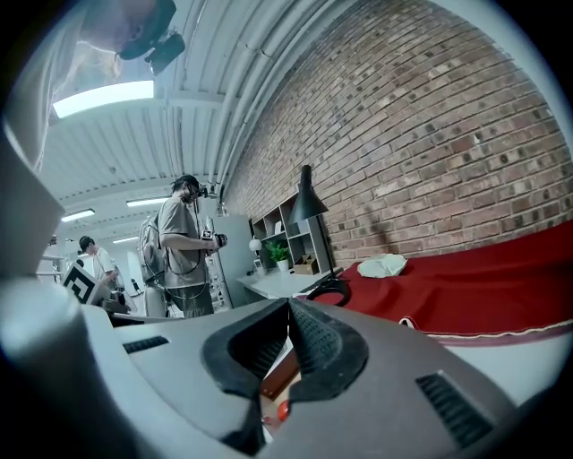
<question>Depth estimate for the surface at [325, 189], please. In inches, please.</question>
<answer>34 in</answer>
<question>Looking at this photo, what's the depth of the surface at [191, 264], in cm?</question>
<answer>71 cm</answer>
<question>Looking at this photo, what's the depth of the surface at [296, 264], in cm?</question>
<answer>100 cm</answer>
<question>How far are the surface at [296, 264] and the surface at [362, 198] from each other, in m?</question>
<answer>0.63 m</answer>
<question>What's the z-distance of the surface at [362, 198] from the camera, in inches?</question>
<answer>26 in</answer>
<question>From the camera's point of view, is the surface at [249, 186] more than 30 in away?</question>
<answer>yes</answer>
